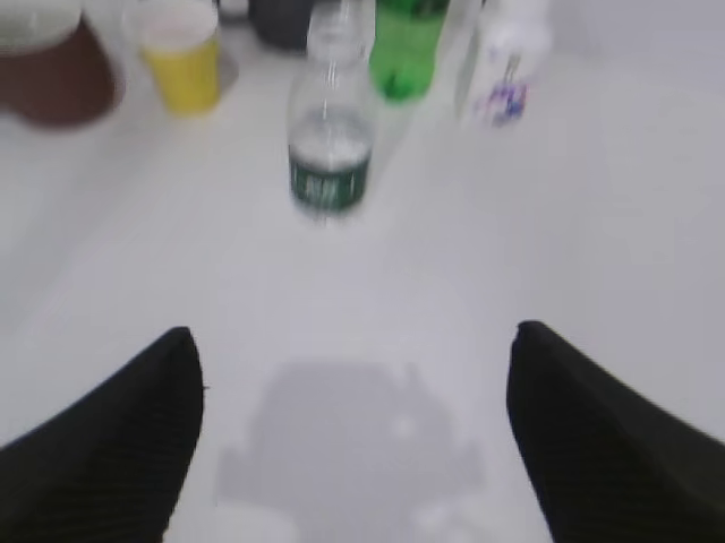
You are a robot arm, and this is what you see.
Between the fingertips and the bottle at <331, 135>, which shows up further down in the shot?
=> The fingertips.
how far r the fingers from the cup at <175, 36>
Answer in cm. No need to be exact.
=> About 41 cm.
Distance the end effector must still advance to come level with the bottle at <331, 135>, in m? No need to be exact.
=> About 0.23 m.
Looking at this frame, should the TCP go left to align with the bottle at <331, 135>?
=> Yes.
